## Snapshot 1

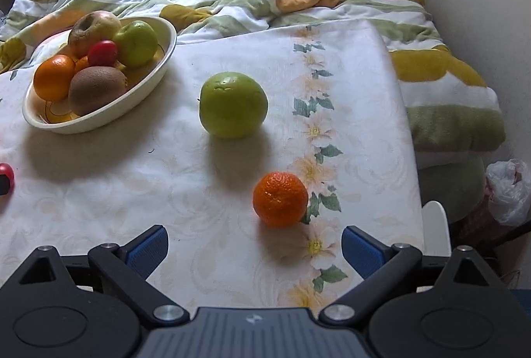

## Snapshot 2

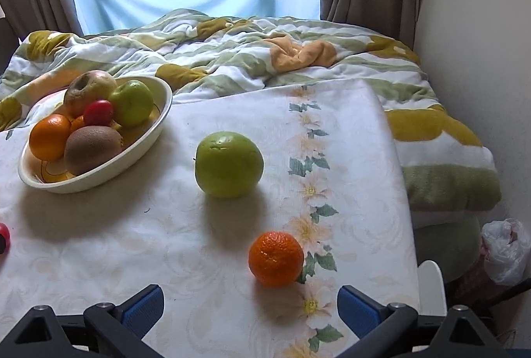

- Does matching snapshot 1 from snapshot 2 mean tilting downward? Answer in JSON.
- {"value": "yes"}
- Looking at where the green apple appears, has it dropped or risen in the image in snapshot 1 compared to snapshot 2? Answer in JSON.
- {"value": "risen"}
